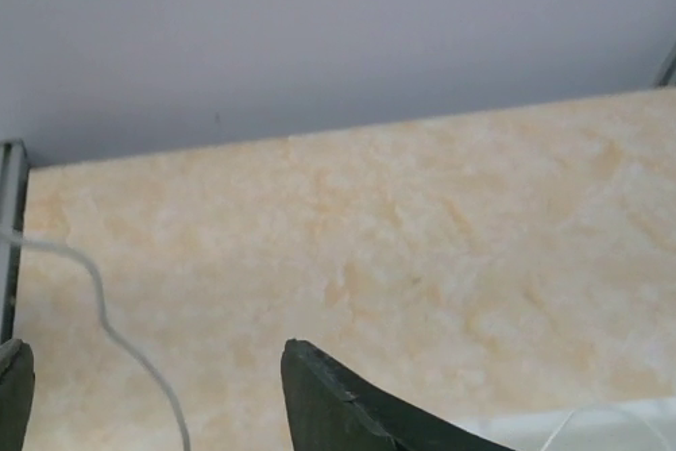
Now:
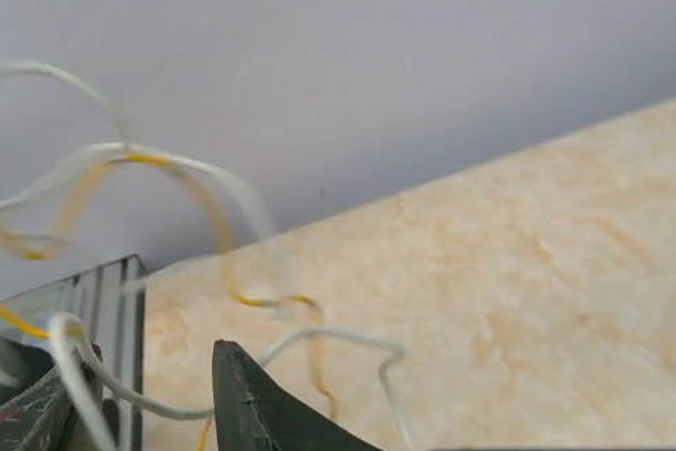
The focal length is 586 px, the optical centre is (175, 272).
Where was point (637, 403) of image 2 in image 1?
[439, 354]
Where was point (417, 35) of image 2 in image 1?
out of view
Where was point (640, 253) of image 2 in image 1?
[467, 234]
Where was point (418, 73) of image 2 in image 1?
[331, 26]
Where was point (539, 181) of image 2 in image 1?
[405, 153]
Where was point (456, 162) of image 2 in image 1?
[340, 118]
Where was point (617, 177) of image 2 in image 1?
[465, 165]
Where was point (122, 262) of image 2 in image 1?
[5, 146]
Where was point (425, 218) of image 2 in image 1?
[307, 165]
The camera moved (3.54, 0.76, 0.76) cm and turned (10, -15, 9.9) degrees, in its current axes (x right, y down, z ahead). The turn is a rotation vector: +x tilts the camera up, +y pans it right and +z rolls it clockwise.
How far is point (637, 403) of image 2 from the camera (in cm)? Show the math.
In image 1: (439, 354)
Lens distortion: too large to triangulate
Depth by eye: about 32.3 cm
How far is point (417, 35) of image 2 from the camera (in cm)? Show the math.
In image 1: out of view, so can't triangulate
Depth by eye: about 52.1 cm
